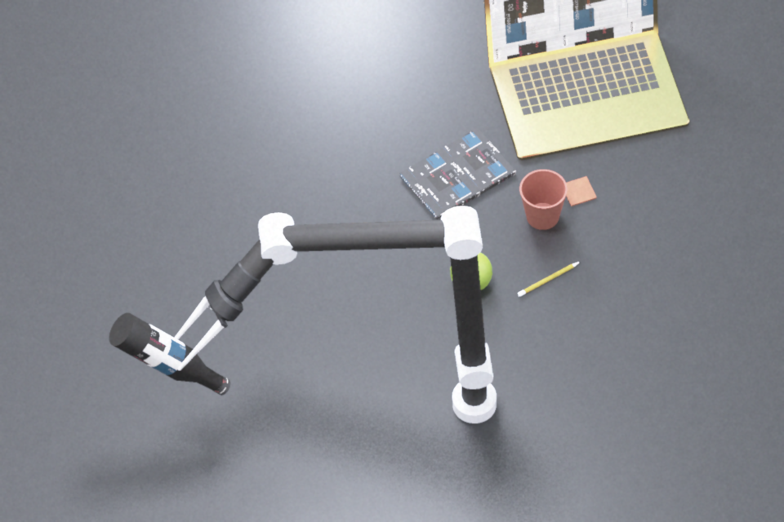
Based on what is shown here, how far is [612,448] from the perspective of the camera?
15.750 feet

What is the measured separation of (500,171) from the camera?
5115 millimetres

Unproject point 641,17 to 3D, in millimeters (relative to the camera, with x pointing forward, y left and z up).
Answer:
(5245, -470, 459)

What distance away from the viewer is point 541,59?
5.25 m

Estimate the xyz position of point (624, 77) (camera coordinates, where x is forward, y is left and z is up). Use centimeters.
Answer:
(522.3, -43.6, 34.6)

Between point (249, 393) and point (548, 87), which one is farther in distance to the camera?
point (548, 87)

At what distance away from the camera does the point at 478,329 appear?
4.61m

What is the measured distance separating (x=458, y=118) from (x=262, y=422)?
2.421 ft

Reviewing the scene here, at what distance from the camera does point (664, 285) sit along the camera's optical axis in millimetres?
4980

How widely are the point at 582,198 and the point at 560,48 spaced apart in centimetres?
33.5

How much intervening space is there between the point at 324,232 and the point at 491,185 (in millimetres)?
685

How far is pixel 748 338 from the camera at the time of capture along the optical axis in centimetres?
491.5

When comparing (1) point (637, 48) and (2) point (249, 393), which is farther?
(1) point (637, 48)

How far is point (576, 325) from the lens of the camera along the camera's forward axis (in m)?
4.94

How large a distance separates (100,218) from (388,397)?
2.153ft

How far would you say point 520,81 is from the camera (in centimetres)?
522.4
